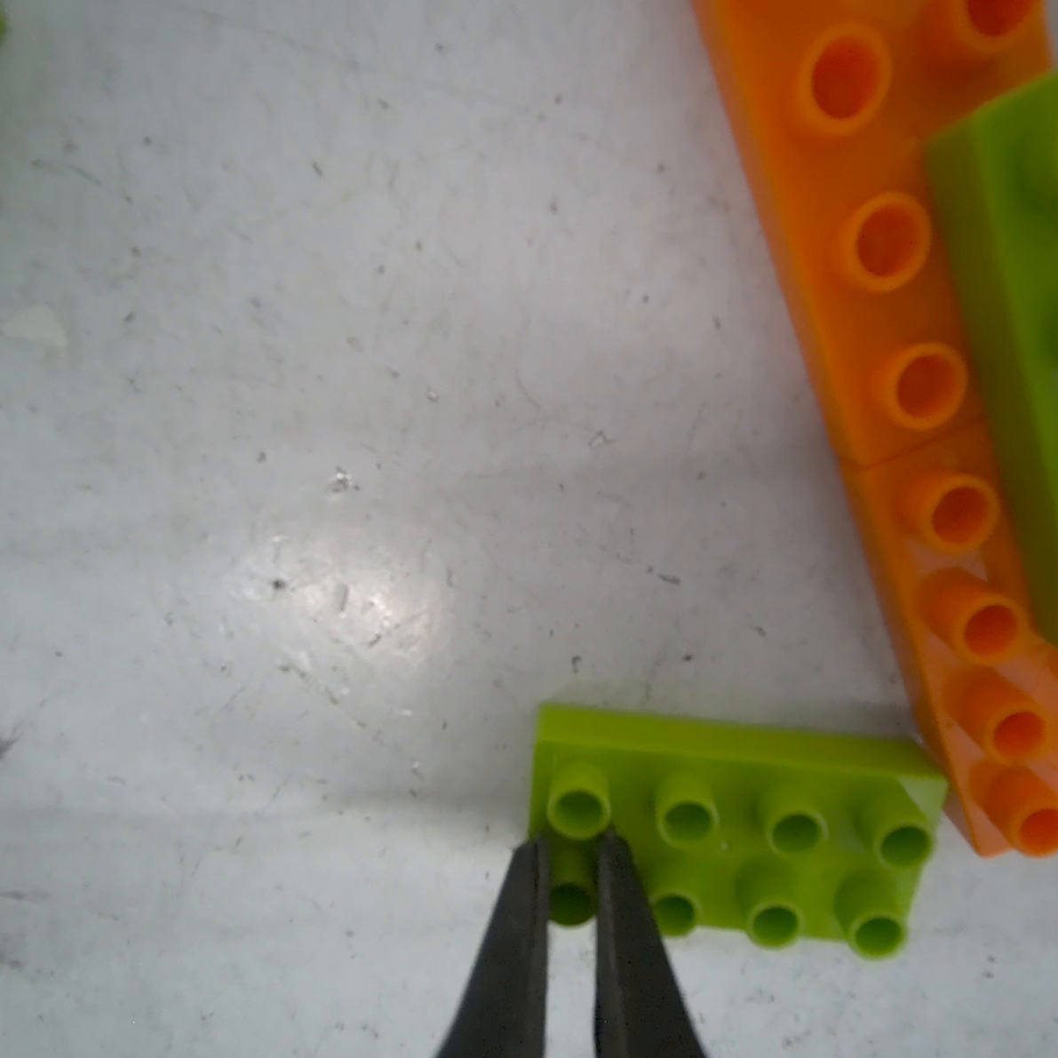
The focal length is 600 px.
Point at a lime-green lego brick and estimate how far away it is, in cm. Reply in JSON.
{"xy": [777, 827], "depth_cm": 9.2}
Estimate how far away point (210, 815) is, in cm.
10.7
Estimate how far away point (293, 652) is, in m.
0.098
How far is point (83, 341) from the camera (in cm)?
8.5
